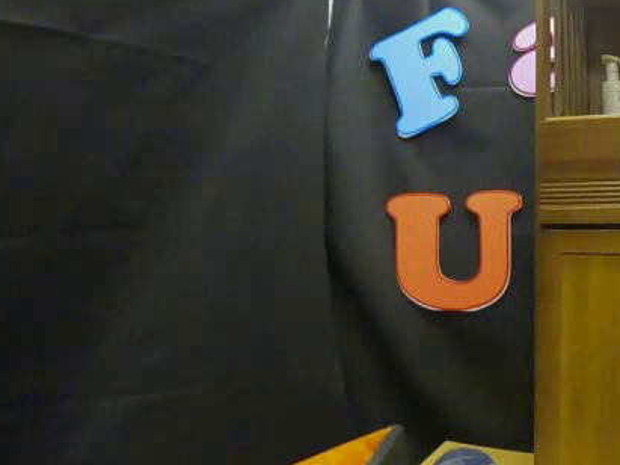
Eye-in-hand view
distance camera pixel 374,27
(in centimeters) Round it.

~113 centimetres

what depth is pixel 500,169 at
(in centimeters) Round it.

~94 centimetres

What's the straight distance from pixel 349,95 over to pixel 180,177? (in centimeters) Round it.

~48 centimetres

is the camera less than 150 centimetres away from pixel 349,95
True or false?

true

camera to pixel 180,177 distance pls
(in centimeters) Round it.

~91 centimetres

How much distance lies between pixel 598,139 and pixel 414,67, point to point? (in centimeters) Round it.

~67 centimetres

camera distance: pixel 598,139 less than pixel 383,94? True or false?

true

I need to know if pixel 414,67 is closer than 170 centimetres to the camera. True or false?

true

